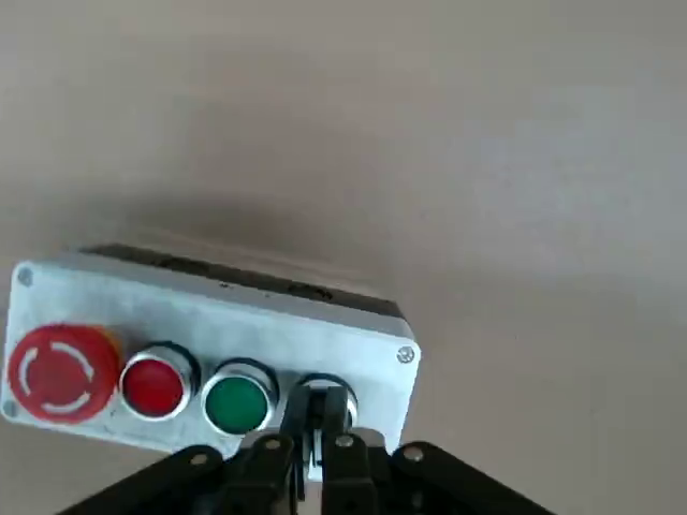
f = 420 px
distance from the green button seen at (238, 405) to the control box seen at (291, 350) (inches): 1.1
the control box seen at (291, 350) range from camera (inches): 6.5
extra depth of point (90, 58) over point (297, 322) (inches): 2.2
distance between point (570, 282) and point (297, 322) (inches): 6.3
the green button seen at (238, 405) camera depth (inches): 6.2
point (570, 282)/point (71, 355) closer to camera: point (71, 355)
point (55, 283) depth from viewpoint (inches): 6.5
